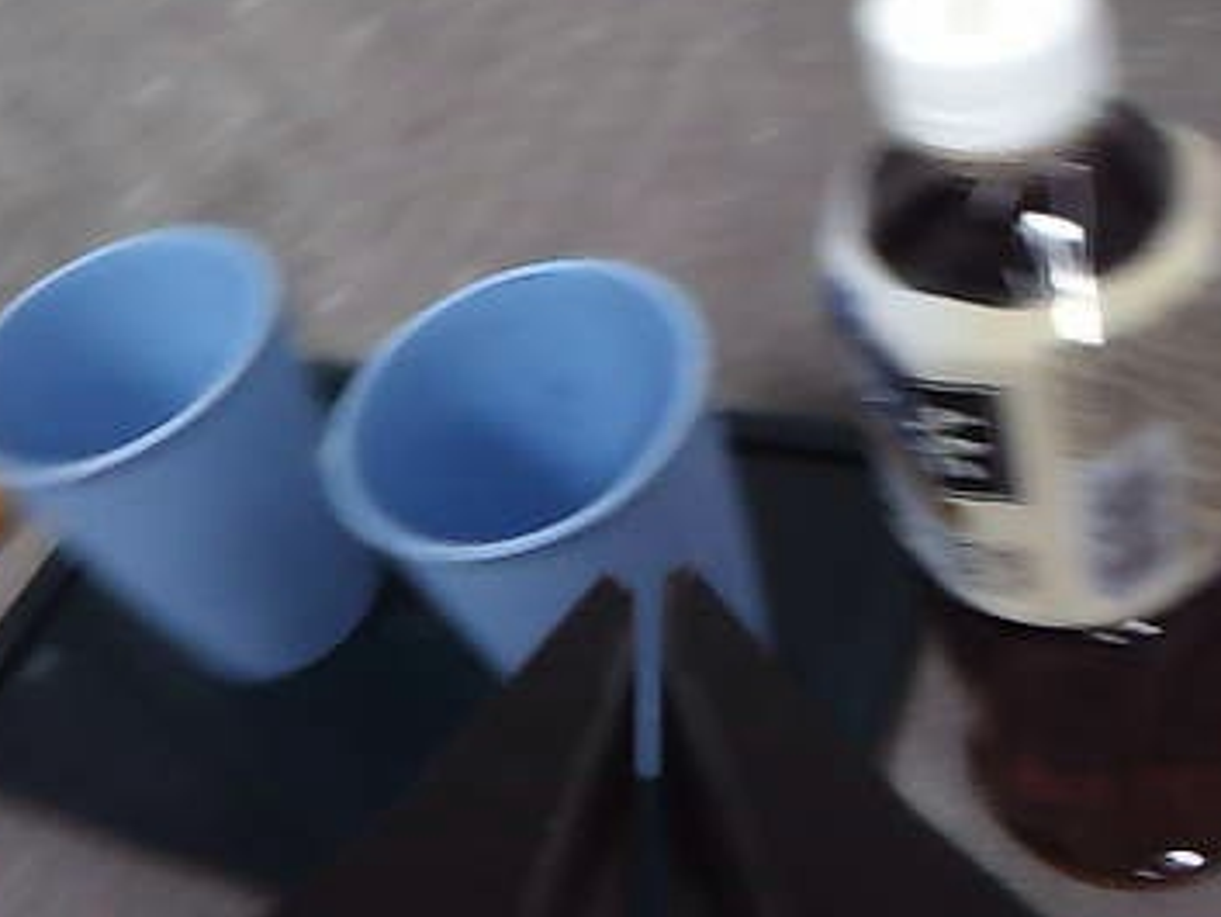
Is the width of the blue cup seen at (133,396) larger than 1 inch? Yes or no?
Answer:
Yes.
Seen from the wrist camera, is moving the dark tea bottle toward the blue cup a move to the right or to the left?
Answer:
Left.
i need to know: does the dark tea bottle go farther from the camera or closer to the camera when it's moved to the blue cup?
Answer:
Farther.
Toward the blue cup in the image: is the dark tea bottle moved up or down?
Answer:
Down.
